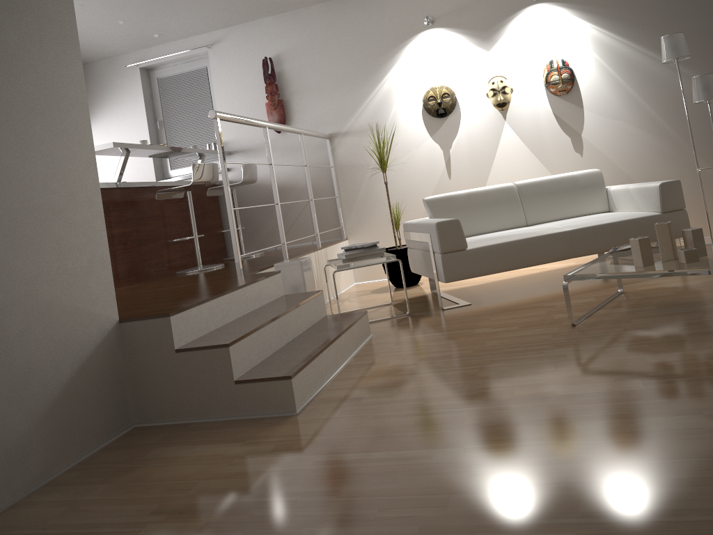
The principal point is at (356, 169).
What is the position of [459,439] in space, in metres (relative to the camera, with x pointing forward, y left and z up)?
(1.91, -0.32, -0.84)

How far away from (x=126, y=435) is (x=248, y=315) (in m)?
0.83

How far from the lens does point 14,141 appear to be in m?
2.25

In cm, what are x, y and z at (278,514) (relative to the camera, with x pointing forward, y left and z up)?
(162, 21, -91)

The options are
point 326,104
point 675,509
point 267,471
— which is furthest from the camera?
point 326,104

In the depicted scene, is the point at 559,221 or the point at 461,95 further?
the point at 461,95

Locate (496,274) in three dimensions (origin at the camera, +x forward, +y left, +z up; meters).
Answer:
(5.08, -1.16, -0.87)

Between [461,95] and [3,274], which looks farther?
[461,95]

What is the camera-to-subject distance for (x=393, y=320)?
12.8ft

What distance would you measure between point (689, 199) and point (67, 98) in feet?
15.9

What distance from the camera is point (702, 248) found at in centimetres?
294

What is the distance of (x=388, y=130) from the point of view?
5890 millimetres

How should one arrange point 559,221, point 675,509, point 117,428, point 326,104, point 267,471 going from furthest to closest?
point 326,104, point 559,221, point 117,428, point 267,471, point 675,509

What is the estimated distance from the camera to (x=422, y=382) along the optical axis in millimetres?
2530

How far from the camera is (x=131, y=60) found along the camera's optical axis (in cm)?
667

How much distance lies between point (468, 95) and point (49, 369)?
433cm

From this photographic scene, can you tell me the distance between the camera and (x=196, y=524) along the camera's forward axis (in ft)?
5.36

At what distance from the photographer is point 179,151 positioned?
17.7 ft

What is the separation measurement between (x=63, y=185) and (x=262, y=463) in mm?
1328

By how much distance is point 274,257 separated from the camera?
4.96 meters

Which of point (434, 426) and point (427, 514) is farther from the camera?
point (434, 426)

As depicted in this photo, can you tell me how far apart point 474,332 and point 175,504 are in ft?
6.11

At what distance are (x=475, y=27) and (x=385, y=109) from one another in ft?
3.72
